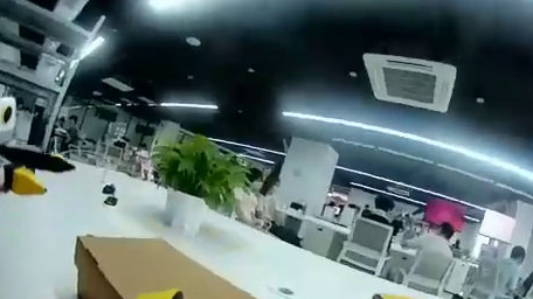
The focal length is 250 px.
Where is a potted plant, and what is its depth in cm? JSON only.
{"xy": [201, 176], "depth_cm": 78.5}
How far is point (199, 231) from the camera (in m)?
0.89
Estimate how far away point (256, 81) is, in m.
3.51
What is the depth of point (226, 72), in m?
3.50
